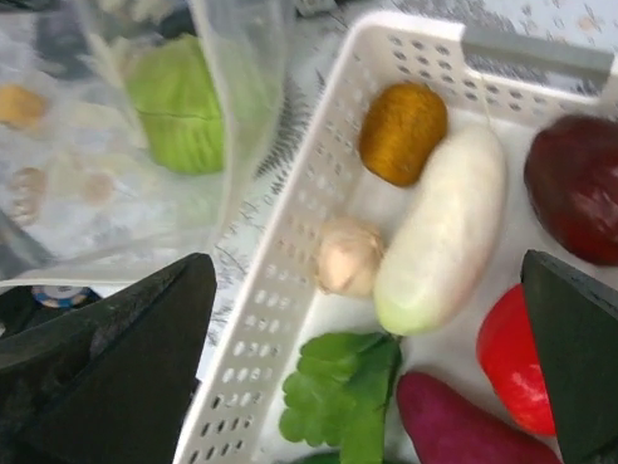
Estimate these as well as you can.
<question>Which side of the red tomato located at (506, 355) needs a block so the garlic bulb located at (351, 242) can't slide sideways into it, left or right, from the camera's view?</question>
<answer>left</answer>
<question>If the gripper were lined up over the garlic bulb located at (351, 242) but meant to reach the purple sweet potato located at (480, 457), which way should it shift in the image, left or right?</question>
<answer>right</answer>
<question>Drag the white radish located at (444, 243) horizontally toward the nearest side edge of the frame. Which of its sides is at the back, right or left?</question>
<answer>left</answer>
